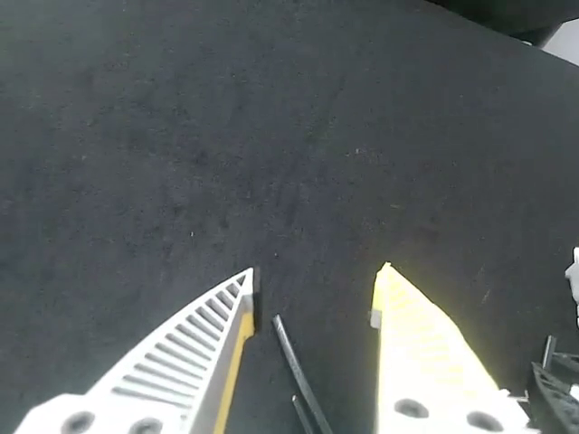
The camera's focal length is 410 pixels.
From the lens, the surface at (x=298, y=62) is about 11.8 in away.
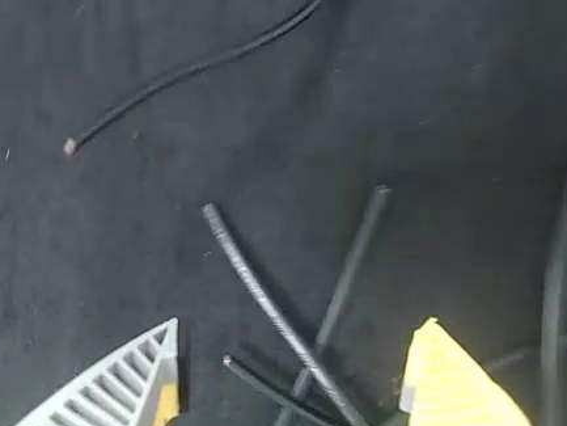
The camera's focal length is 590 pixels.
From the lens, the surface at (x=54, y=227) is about 7.9 in away.
